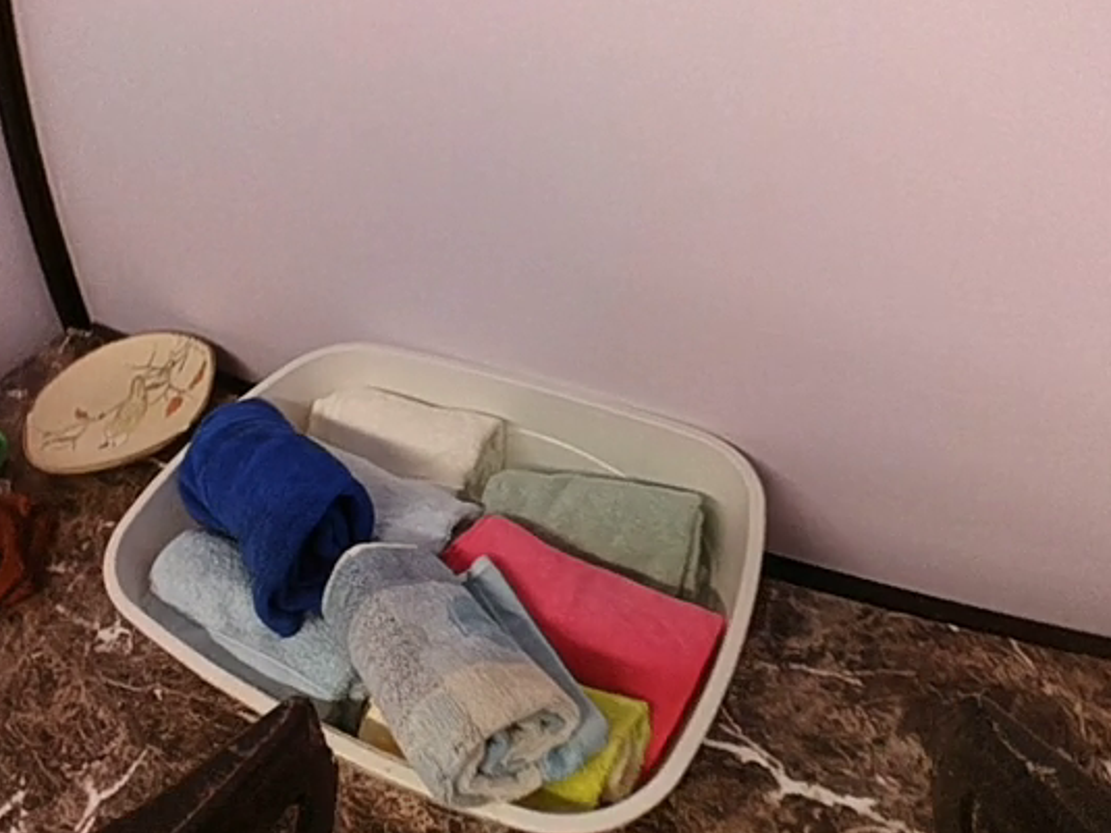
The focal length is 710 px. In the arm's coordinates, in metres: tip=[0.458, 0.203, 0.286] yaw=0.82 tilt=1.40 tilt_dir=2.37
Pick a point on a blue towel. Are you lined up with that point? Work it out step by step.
Blue towel: pixel (486, 582)
Spot straight below the gripper: below the image
Error right in the image ≈ -0.060 m
Error up in the image ≈ 0.179 m
Image right, in the arm's axes = (cos(yaw), sin(yaw)) = (cos(0.82), sin(0.82)) = (0.682, 0.731)
Image up, in the arm's axes = (-sin(yaw), cos(yaw)) = (-0.731, 0.682)
Move = error right × image right + error up × image up = -0.060 × (0.682, 0.731) + 0.179 × (-0.731, 0.682) = (-0.172, 0.078) m
Target = tip + move = (0.458, 0.203) + (-0.172, 0.078) = (0.286, 0.281) m
Distance to move = √((-0.172)² + 0.078²) = 0.189 m
Lined up (within 0.02 m)? 0.189 ≥ 0.02, so no
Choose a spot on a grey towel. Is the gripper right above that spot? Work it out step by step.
Grey towel: pixel (200, 578)
Spot straight below the gripper: below the image
Error right in the image ≈ -0.228 m
Error up in the image ≈ 0.168 m
Image right, in the arm's axes = (cos(yaw), sin(yaw)) = (cos(0.82), sin(0.82)) = (0.682, 0.731)
Image up, in the arm's axes = (-sin(yaw), cos(yaw)) = (-0.731, 0.682)
Move = error right × image right + error up × image up = -0.228 × (0.682, 0.731) + 0.168 × (-0.731, 0.682) = (-0.278, -0.052) m
Target = tip + move = (0.458, 0.203) + (-0.278, -0.052) = (0.180, 0.151) m
Distance to move = √((-0.278)² + (-0.052)²) = 0.283 m
Lined up (within 0.02 m)? 0.283 ≥ 0.02, so no
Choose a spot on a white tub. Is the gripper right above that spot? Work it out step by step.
White tub: pixel (563, 428)
Spot straight below the gripper: below the image
Error right in the image ≈ -0.032 m
Error up in the image ≈ 0.331 m
Image right, in the arm's axes = (cos(yaw), sin(yaw)) = (cos(0.82), sin(0.82)) = (0.682, 0.731)
Image up, in the arm's axes = (-sin(yaw), cos(yaw)) = (-0.731, 0.682)
Move = error right × image right + error up × image up = -0.032 × (0.682, 0.731) + 0.331 × (-0.731, 0.682) = (-0.264, 0.202) m
Target = tip + move = (0.458, 0.203) + (-0.264, 0.202) = (0.194, 0.405) m
Distance to move = √((-0.264)² + 0.202²) = 0.332 m
Lined up (within 0.02 m)? 0.332 ≥ 0.02, so no
